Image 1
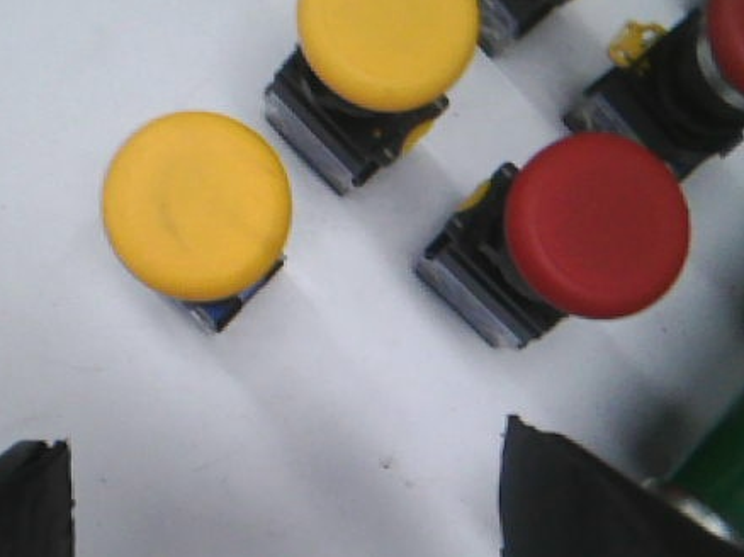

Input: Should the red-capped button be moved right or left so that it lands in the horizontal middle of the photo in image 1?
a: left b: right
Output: a
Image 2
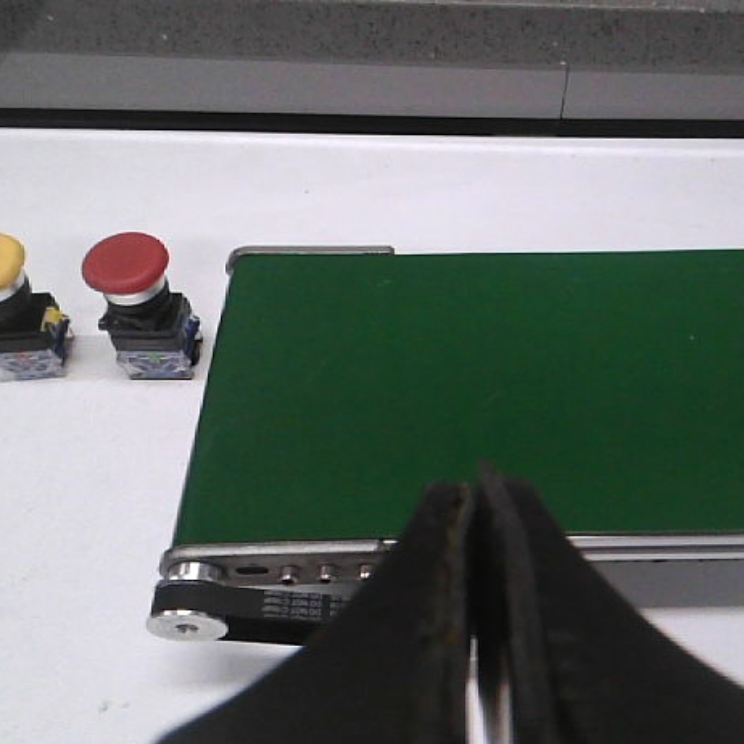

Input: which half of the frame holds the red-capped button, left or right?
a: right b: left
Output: b
